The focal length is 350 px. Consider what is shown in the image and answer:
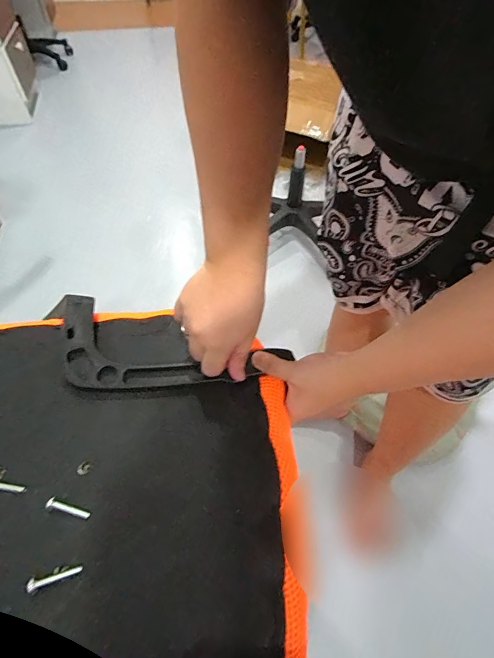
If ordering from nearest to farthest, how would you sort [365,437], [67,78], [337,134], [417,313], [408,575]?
[417,313] < [337,134] < [365,437] < [408,575] < [67,78]

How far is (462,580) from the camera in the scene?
929mm

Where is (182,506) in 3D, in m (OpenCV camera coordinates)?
(-0.058, 0.159, 0.316)

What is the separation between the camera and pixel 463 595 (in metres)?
0.916

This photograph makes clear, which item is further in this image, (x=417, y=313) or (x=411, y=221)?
(x=411, y=221)

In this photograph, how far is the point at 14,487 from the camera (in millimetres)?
322

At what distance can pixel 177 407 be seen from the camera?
14.33 inches

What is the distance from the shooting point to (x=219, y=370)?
337mm

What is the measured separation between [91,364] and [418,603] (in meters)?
1.120

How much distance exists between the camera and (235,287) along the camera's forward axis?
1.017 ft

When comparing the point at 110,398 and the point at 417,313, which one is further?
the point at 110,398

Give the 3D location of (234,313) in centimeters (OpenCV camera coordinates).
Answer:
(-1.1, -1.4, 31.2)

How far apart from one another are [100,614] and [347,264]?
453 millimetres

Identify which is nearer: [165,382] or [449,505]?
[165,382]

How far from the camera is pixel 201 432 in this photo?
1.149ft

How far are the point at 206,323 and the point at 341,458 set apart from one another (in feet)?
2.100

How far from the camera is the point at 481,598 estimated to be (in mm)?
887

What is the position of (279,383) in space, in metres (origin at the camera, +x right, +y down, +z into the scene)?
(0.034, 0.058, 0.372)

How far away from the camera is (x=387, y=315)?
57.0 centimetres

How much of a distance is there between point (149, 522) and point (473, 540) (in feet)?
3.464

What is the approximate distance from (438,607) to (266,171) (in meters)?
1.188

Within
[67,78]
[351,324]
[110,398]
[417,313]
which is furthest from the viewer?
[67,78]

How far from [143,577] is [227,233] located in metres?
0.289
